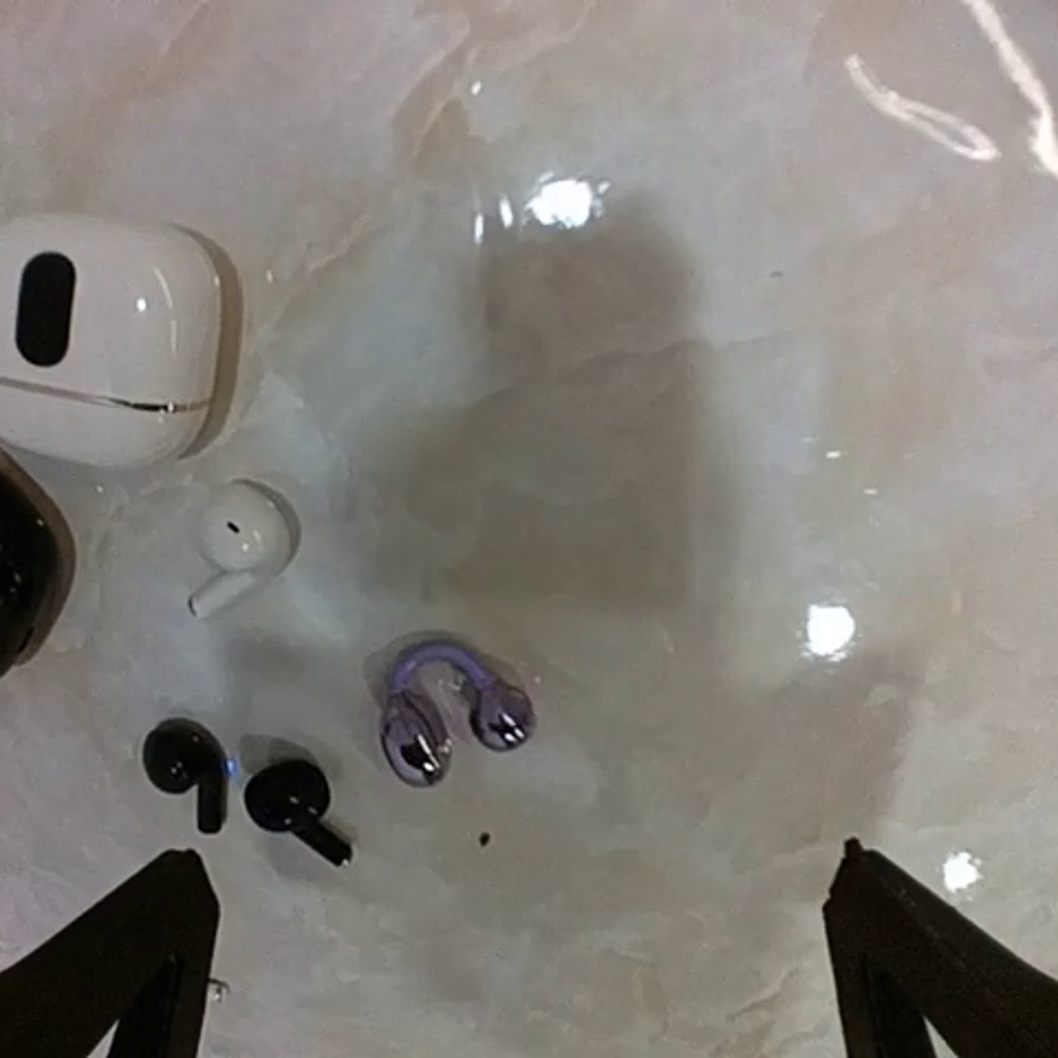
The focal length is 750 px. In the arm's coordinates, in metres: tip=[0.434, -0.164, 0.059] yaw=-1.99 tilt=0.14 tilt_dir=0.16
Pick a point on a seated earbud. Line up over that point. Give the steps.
Seated earbud: at (289, 794)
Where the gripper would land: (539, 707)
Offset right in the image ≈ -0.052 m
Offset up in the image ≈ -0.023 m
Image right, in the arm's axes = (cos(yaw), sin(yaw)) = (cos(-1.99), sin(-1.99)) = (-0.407, -0.913)
Image up, in the arm's axes = (-sin(yaw), cos(yaw)) = (0.913, -0.407)
Move = offset right × image right + offset up × image up = -0.052 × (-0.407, -0.913) + (-0.023) × (0.913, -0.407) = (0.000, 0.057) m
New position = tip + move = (0.434, -0.164) + (0.000, 0.057) = (0.434, -0.107) m
Distance to move = √(0.000² + 0.057²) = 0.057 m
Lined up before moving (within 0.02 m)? 0.057 ≥ 0.02, so no
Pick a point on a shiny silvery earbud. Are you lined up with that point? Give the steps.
Shiny silvery earbud: at (417, 743)
Where the gripper would land: (539, 707)
Offset right in the image ≈ -0.023 m
Offset up in the image ≈ -0.006 m
Image right, in the arm's axes = (cos(yaw), sin(yaw)) = (cos(-1.99), sin(-1.99)) = (-0.407, -0.913)
Image up, in the arm's axes = (-sin(yaw), cos(yaw)) = (0.913, -0.407)
Move = offset right × image right + offset up × image up = -0.023 × (-0.407, -0.913) + (-0.006) × (0.913, -0.407) = (0.004, 0.023) m
New position = tip + move = (0.434, -0.164) + (0.004, 0.023) = (0.438, -0.141) m
Distance to move = √(0.004² + 0.023²) = 0.023 m
Lined up (within 0.02 m)? 0.023 ≥ 0.02, so no
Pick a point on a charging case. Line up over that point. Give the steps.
Charging case: at (89, 325)
Where the gripper would land: (539, 707)
Offset right in the image ≈ -0.072 m
Offset up in the image ≈ 0.075 m
Image right, in the arm's axes = (cos(yaw), sin(yaw)) = (cos(-1.99), sin(-1.99)) = (-0.407, -0.913)
Image up, in the arm's axes = (-sin(yaw), cos(yaw)) = (0.913, -0.407)
Move = offset right × image right + offset up × image up = -0.072 × (-0.407, -0.913) + 0.075 × (0.913, -0.407) = (0.098, 0.035) m
New position = tip + move = (0.434, -0.164) + (0.098, 0.035) = (0.532, -0.129) m
Distance to move = √(0.098² + 0.035²) = 0.104 m
Lined up before moving (within 0.02 m)? 0.104 ≥ 0.02, so no
